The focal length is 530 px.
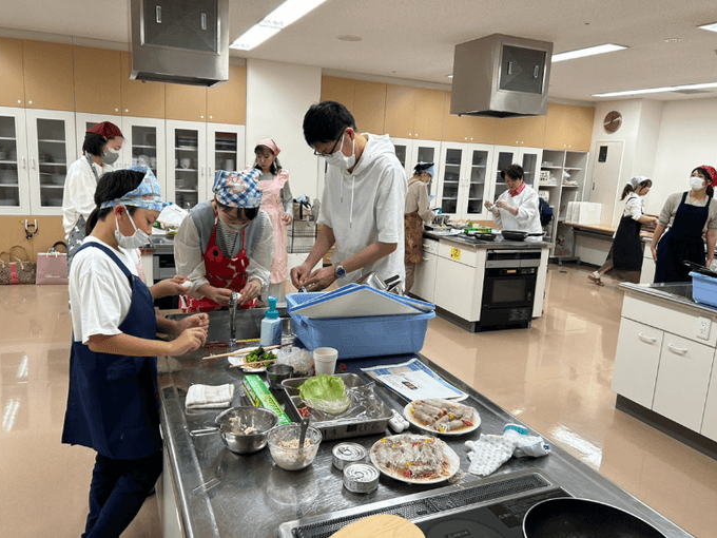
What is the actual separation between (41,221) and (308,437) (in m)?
6.18

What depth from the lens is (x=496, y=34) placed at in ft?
15.2

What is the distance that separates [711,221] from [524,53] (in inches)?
97.0

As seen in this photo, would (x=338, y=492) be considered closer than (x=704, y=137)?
Yes

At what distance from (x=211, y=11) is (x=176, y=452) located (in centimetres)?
289

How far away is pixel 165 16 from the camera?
3.12 metres

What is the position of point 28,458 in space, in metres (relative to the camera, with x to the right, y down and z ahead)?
(-1.65, 0.95, 2.65)

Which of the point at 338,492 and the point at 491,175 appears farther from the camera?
the point at 491,175

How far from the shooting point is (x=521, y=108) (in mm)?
4511

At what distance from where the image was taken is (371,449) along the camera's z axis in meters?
1.27

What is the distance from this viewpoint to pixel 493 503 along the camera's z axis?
1090 millimetres

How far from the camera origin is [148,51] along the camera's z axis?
10.1ft

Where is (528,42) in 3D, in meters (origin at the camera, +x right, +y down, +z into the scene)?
(1.53, -2.03, 4.73)

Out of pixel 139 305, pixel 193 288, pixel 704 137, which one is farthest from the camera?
pixel 704 137

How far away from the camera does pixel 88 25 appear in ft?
17.8

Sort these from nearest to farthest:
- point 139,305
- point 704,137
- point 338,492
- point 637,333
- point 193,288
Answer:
point 338,492
point 139,305
point 193,288
point 637,333
point 704,137

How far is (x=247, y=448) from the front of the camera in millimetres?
1254

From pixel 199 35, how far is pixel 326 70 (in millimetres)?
4272

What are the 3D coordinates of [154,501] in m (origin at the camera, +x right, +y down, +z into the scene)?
(-0.92, 1.05, 2.39)

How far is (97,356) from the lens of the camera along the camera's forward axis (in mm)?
1587

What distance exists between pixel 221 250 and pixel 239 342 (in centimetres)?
63

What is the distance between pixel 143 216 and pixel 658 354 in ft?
9.97

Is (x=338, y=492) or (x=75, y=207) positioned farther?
(x=75, y=207)
